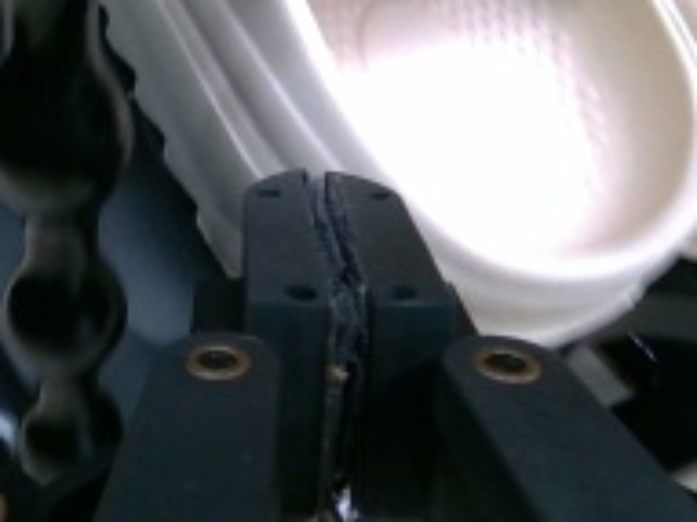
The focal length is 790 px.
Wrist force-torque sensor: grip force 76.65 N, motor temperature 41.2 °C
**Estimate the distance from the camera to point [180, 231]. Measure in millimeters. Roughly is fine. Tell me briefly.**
The picture puts point [180, 231] at a depth of 149 millimetres.

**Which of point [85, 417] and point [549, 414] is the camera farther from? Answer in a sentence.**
Between point [85, 417] and point [549, 414], the one lying at greater depth is point [85, 417].

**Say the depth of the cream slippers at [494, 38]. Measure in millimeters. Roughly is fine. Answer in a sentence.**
The distance from the camera to the cream slippers at [494, 38] is 169 millimetres.

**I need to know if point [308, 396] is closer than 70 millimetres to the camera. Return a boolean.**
false

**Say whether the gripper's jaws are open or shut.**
shut, or nearly so

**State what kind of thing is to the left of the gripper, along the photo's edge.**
a dark, knobbly, wavy-edged object

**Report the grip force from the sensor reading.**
The grip force is 76.65 N.

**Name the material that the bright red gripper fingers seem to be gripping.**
The gripper fingers are black, not bright red, and they don't appear to be gripping anything.

